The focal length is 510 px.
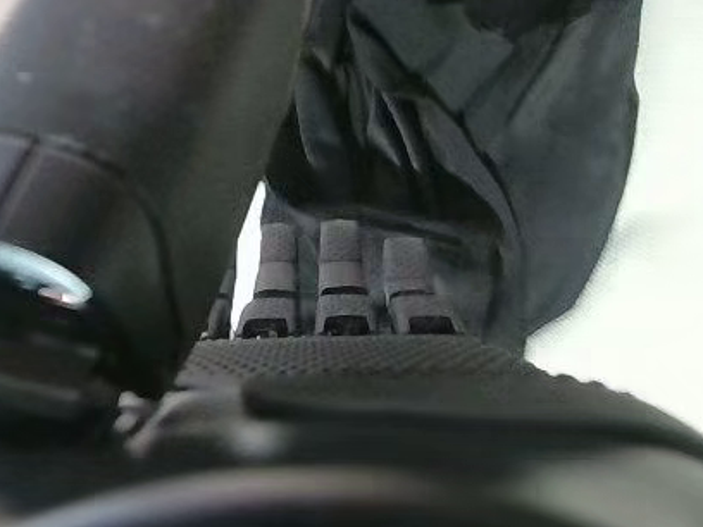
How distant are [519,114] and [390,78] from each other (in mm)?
93

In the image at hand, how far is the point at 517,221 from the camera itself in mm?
353

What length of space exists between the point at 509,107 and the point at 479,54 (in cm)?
3.8

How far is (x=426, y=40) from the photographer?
348 millimetres

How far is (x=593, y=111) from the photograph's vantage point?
1.019ft

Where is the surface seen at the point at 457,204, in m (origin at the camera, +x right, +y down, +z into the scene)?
(0.072, -0.042, 0.379)

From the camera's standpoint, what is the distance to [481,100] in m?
0.344

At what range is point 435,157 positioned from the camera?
380 millimetres

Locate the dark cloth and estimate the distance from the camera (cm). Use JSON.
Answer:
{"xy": [521, 54], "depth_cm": 31.7}

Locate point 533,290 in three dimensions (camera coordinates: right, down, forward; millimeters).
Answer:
(112, 15, 359)

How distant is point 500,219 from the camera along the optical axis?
360 millimetres

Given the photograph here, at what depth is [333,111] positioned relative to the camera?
41.4 cm

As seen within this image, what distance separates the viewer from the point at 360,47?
37.4cm
